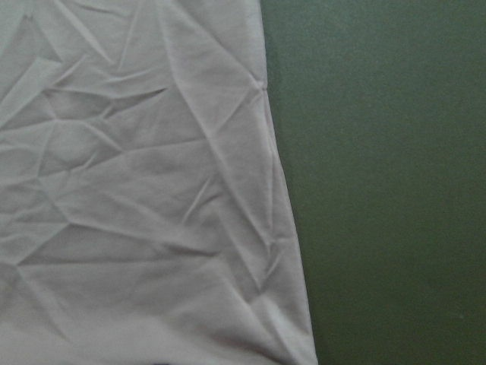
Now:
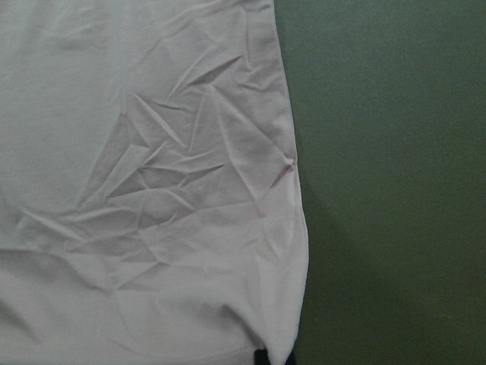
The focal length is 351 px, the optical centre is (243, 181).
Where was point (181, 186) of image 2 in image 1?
[105, 117]
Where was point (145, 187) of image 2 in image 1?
[53, 117]
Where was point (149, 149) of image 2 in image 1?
[61, 65]
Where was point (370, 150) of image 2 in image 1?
[367, 72]
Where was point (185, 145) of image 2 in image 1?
[113, 61]
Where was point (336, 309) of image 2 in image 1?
[316, 290]
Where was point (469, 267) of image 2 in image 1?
out of view
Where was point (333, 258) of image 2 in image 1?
[314, 218]
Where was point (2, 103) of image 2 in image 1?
out of view
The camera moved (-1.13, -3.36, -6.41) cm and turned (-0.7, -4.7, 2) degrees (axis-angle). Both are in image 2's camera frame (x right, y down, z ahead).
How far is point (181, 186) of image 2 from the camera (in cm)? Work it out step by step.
Same point in image 1: (105, 117)
Lens distortion: small
Corrected for the turn = (105, 117) rotated by (0.7, 4.7, -2) degrees = (135, 119)
Disparity in y = 119 - 186 = -67 px
Pixels from centre = 119 - 181 = -62 px
Depth = (focal length * move down - pixels from centre * move ahead) / disparity = (351 * (-3.36) - (-62) * (-6.41)) / (-67) = (-1179.36 - 397.42) / (-67) = -1576.78 / (-67) = 23.5 cm
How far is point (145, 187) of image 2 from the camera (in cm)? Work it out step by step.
Same point in image 1: (53, 117)
Lens distortion: small
Corrected for the turn = (53, 117) rotated by (0.7, 4.7, -2) degrees = (86, 121)
Disparity in y = 121 - 187 = -66 px
Pixels from centre = 121 - 181 = -60 px
Depth = (focal length * move down - pixels from centre * move ahead) / disparity = (351 * (-3.36) - (-60) * (-6.41)) / (-66) = (-1179.36 - 384.6) / (-66) = -1563.96 / (-66) = 23.7 cm
